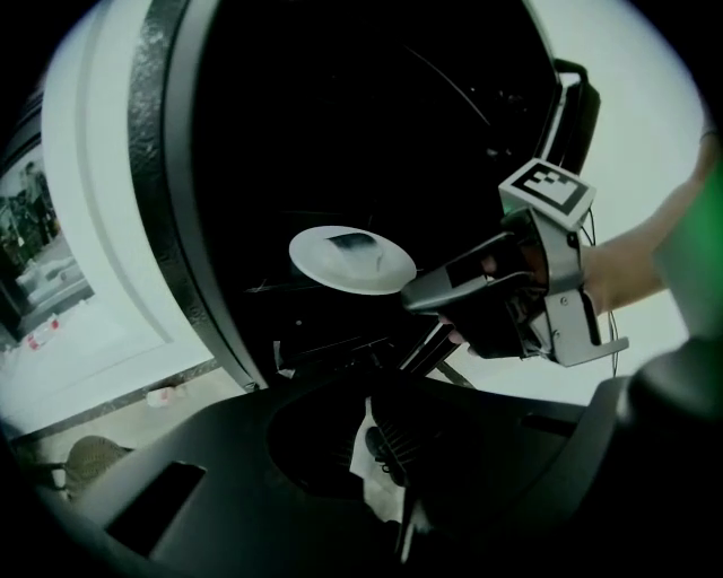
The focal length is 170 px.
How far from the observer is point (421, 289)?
130mm

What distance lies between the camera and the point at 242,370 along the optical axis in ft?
0.493

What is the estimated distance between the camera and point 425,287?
0.128 m

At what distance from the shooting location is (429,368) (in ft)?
1.309

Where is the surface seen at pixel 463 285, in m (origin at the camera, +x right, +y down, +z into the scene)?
(0.067, -0.002, 0.106)

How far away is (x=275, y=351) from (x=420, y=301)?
275 mm

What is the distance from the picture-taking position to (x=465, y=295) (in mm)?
106

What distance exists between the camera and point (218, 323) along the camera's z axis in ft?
0.331

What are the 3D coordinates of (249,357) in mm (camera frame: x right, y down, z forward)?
(-113, 68, 142)

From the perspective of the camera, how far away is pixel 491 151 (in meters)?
0.167

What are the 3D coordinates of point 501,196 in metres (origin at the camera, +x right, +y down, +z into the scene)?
(0.200, -0.134, 0.192)

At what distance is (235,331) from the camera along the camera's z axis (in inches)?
4.49

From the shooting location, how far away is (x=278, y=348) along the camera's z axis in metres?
0.289
